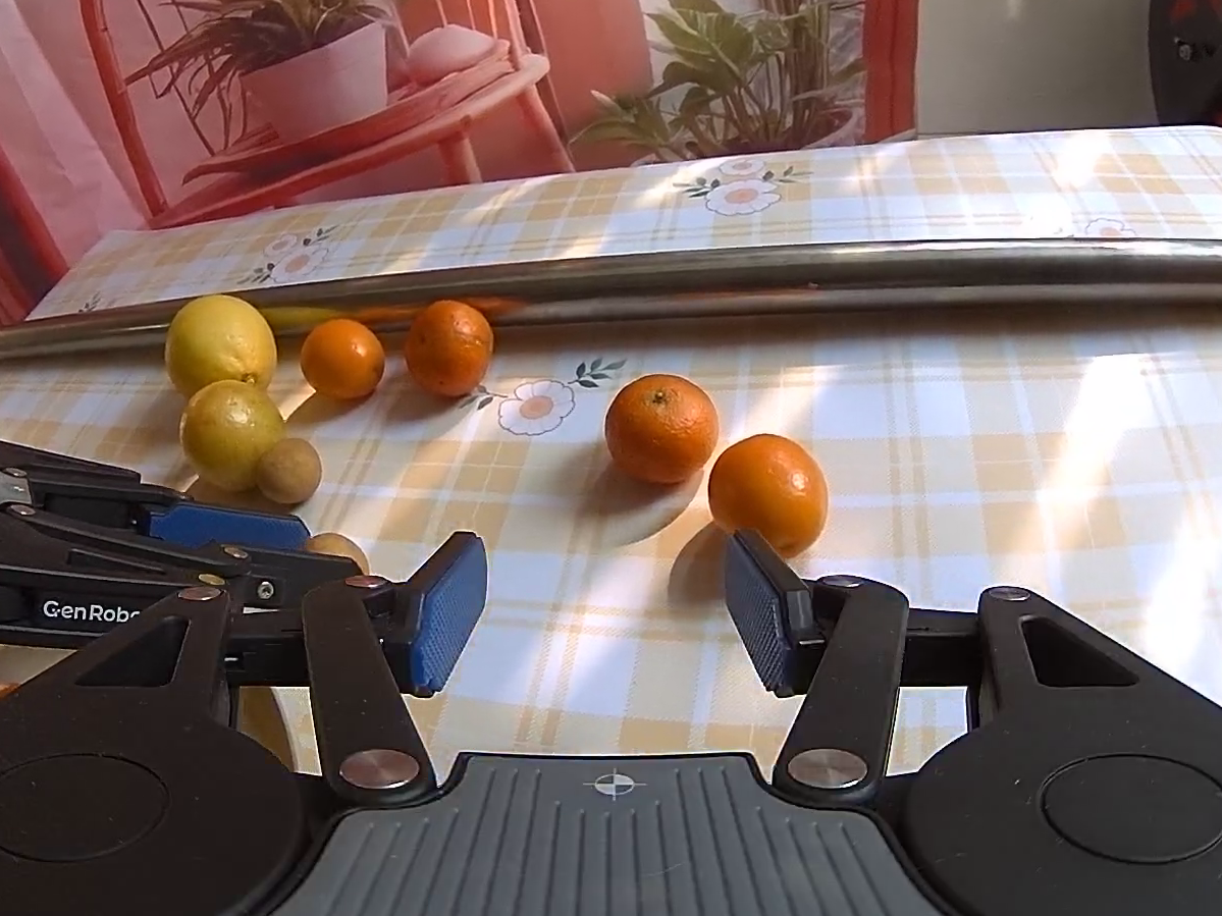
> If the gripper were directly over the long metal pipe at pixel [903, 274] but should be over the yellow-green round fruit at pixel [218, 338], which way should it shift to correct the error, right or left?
left
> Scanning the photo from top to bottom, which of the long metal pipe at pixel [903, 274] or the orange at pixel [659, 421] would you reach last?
the orange
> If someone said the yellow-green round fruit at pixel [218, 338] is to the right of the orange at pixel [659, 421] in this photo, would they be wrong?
yes
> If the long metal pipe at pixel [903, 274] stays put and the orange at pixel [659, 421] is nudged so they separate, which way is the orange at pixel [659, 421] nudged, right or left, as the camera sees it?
left
